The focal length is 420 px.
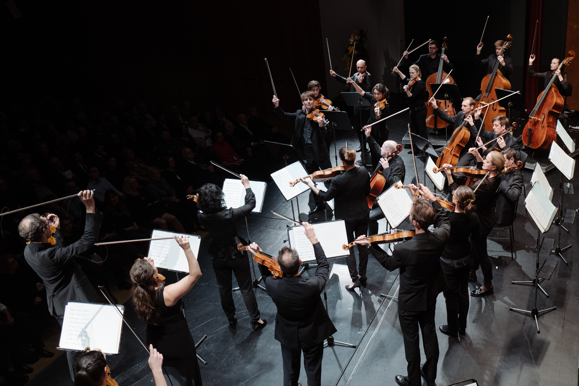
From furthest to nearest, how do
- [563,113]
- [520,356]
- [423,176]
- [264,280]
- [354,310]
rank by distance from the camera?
[563,113]
[423,176]
[354,310]
[520,356]
[264,280]

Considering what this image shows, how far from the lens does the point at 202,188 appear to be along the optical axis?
369cm

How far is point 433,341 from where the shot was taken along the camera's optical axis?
3203mm

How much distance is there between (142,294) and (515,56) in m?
8.55

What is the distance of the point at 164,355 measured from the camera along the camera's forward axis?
286 cm

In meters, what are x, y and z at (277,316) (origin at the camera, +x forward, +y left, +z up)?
(2.97, 0.09, -0.87)

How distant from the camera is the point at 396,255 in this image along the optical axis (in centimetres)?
301

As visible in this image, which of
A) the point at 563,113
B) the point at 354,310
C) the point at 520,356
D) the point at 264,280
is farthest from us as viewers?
the point at 563,113

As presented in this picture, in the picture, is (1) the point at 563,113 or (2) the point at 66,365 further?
(1) the point at 563,113

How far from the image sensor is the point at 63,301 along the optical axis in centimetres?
353

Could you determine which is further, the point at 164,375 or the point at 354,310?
the point at 354,310

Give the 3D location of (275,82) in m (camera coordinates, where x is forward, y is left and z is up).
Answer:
(10.14, 0.34, 2.66)

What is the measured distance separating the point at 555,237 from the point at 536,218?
1.72 meters

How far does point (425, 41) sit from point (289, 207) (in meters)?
5.77

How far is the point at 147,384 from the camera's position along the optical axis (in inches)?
149

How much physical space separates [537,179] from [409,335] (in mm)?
2059

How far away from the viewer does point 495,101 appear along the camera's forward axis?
5.66m

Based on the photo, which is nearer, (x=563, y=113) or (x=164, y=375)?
(x=164, y=375)

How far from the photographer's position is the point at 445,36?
933 cm

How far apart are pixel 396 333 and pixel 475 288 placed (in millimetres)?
1057

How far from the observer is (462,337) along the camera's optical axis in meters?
3.81

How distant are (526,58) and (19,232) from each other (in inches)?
349

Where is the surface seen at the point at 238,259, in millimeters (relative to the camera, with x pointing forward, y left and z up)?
(3938, 479, -623)
